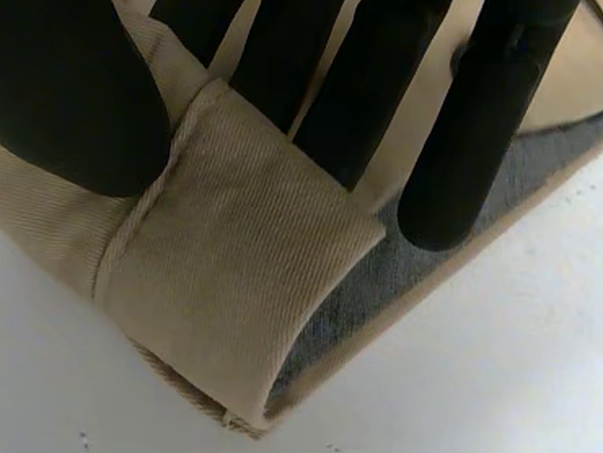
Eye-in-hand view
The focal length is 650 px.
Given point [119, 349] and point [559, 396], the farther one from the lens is point [559, 396].
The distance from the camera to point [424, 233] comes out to 12.5 centimetres.
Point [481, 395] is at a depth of 16.1 centimetres.
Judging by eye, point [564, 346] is 17.7 centimetres from the camera.
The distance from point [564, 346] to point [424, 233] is 7.6 centimetres.
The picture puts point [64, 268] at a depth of 12.3 centimetres.
